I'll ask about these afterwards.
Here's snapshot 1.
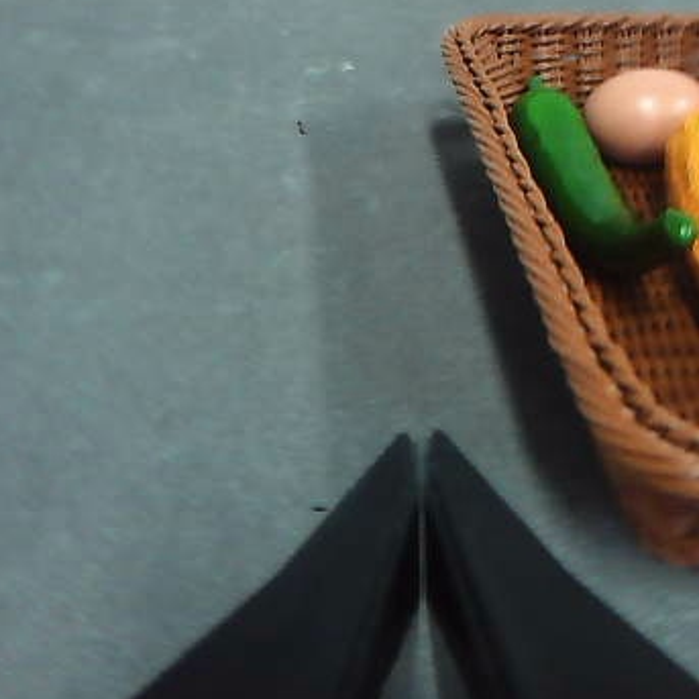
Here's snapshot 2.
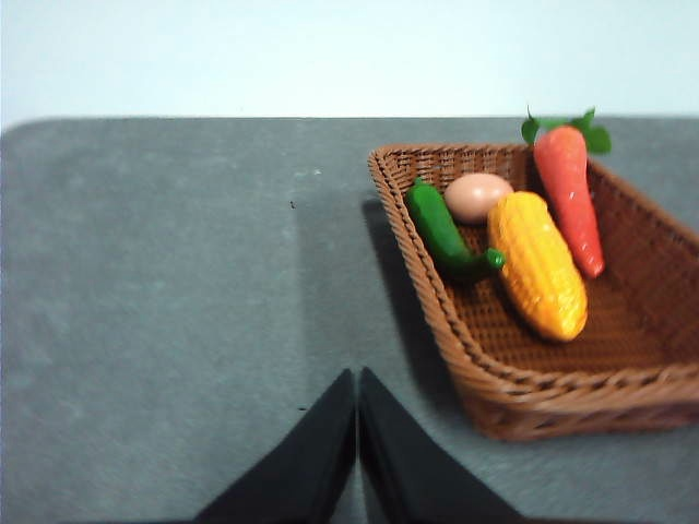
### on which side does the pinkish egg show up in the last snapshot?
Right.

